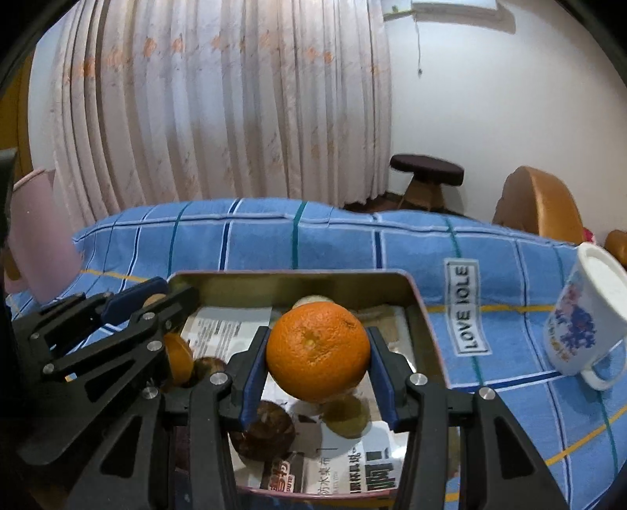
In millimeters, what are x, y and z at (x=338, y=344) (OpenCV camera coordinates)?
(9, 29, 91)

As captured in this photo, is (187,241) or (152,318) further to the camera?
(187,241)

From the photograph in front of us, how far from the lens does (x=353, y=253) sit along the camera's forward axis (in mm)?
212

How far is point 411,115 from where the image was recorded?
5.914 ft

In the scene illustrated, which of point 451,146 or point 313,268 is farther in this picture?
point 451,146

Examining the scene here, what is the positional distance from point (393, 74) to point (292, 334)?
254.7 cm

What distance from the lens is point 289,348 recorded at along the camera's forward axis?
9.1cm

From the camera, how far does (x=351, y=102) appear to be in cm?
151.4

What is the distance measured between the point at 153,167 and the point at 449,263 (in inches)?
42.34

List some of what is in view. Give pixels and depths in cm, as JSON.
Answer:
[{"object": "metal tray", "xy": [421, 314], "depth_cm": 14.4}, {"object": "dark fruit", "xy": [261, 434], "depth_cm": 10.5}]

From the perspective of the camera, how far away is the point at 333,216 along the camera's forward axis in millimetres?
233

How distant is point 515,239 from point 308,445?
10.57 inches

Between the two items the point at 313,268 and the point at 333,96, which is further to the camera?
the point at 333,96

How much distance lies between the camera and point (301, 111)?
121.2 centimetres

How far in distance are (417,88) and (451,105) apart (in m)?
0.35

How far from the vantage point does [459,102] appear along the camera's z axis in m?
1.46

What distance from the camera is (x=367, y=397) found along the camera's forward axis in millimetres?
143

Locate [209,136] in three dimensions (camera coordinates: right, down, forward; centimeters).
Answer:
(-50.4, -63.5, 93.3)
